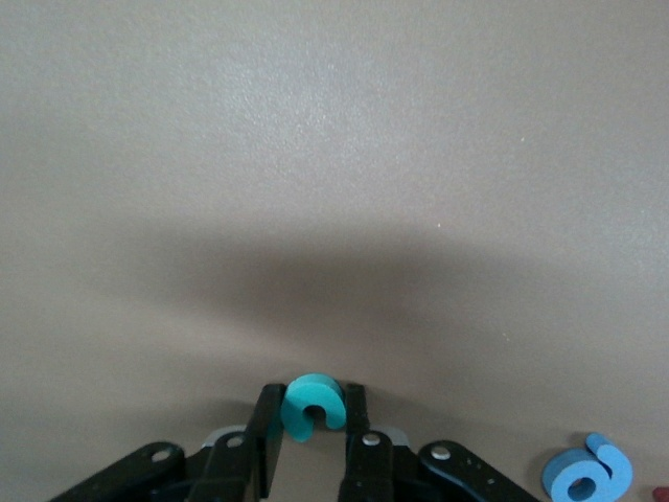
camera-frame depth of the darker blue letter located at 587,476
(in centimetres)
15.4 cm, roughly.

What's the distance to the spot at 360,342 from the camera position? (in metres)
I'd say 0.154 m.

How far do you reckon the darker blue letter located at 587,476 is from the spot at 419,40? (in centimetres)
They're about 17.3 cm apart.

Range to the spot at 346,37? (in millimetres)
138 mm from the camera.

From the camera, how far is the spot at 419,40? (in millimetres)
The camera is 138 mm from the spot at 419,40.

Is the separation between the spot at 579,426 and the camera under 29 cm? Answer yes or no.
Yes

